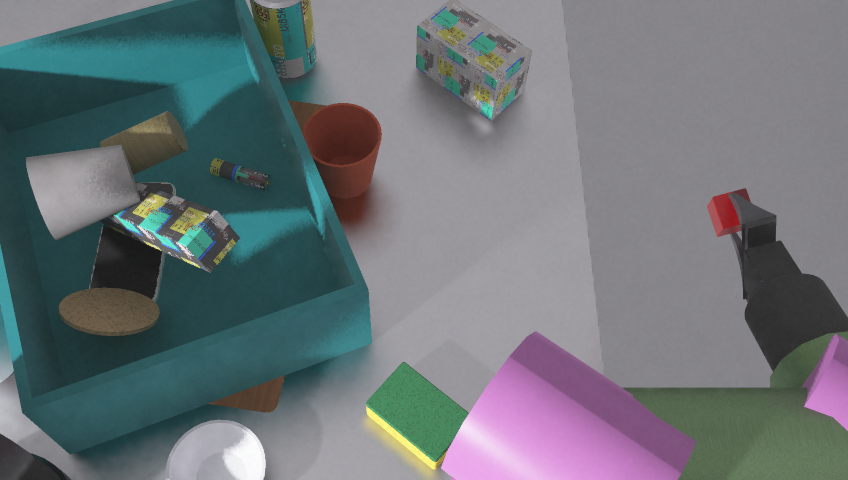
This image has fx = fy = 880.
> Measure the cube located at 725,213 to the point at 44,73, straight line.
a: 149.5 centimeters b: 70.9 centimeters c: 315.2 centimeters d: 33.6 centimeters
b
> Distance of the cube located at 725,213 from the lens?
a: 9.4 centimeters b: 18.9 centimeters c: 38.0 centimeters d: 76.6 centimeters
d
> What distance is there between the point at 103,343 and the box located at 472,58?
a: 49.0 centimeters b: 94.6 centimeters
a
